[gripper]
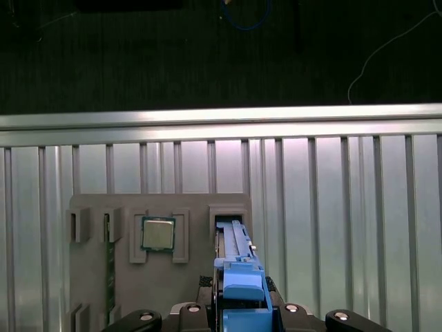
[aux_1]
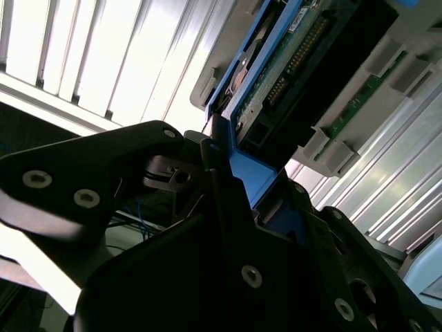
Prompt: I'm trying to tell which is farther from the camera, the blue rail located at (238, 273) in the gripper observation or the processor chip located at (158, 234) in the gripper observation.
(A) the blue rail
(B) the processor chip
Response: (B) the processor chip

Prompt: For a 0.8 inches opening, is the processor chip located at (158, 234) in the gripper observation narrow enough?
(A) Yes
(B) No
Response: (B) No

